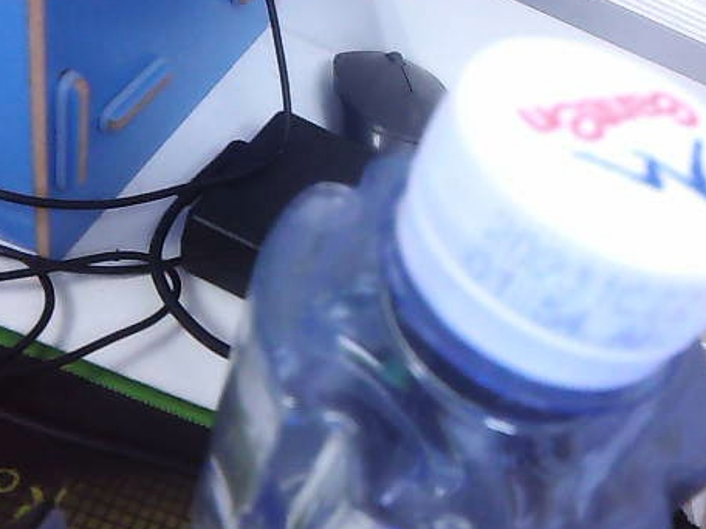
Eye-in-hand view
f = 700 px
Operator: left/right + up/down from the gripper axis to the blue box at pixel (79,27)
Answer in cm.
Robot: You'd move 8.2 centimeters left and 2.6 centimeters up.
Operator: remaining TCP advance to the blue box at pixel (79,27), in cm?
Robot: 13.2 centimeters in the pointing direction.
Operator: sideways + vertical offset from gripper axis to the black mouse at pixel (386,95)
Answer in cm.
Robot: You'd move 0.2 centimeters left and 4.2 centimeters down.
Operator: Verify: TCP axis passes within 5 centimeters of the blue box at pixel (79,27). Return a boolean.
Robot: false
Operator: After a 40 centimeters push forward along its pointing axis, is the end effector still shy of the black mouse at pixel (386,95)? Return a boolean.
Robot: false
